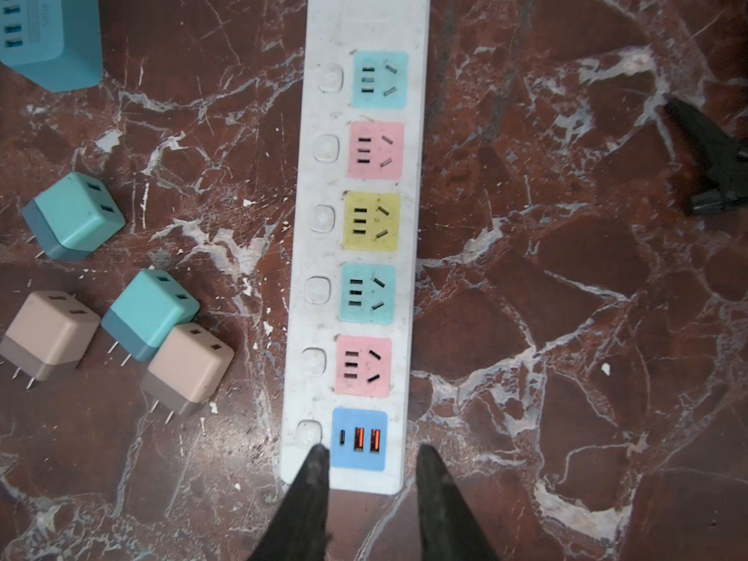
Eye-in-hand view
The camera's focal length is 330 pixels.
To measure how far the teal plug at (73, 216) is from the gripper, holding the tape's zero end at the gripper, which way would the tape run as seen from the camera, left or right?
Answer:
left
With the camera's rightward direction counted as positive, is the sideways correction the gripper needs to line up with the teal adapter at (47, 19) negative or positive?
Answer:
negative
